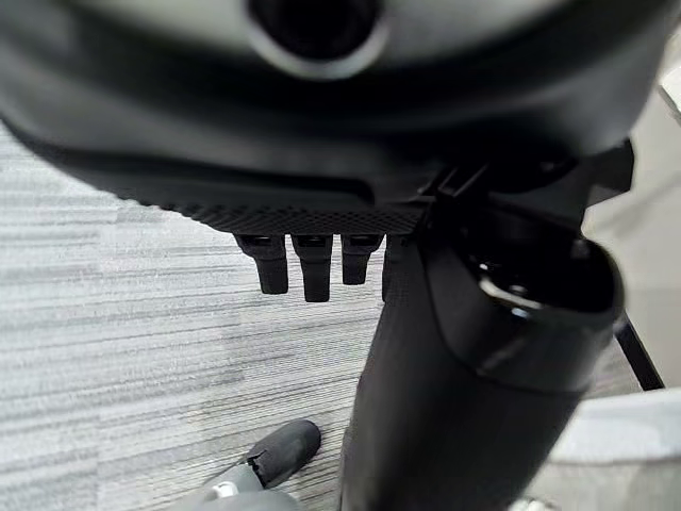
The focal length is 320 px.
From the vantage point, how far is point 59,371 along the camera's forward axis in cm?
50.7

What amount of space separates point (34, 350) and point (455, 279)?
0.705m

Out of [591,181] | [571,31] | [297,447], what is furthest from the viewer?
[297,447]

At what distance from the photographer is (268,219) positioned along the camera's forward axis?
3.27 inches

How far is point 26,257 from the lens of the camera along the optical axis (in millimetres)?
551

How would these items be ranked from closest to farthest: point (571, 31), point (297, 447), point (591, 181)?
point (571, 31)
point (591, 181)
point (297, 447)

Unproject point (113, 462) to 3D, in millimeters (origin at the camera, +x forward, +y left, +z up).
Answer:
(482, 365, -293)

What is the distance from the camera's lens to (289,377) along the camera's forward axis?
57.2 cm

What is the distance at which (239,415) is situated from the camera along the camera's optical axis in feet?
1.762

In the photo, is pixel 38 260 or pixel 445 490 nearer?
pixel 445 490

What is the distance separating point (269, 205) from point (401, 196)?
30 millimetres

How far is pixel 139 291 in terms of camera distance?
57.0 centimetres

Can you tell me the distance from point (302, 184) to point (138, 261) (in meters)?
0.647

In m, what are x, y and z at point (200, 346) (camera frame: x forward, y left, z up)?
(0.559, 0.269, -0.136)

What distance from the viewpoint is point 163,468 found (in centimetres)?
49.3

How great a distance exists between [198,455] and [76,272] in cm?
37.7

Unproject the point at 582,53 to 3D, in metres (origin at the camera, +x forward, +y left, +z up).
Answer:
(0.047, -0.033, 0.031)

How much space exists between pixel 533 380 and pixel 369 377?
47mm

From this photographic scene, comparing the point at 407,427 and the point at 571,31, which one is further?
the point at 407,427

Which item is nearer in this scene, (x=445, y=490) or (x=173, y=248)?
(x=445, y=490)

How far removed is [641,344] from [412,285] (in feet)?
3.183

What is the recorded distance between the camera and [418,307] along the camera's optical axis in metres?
0.074

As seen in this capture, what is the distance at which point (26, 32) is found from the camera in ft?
0.131
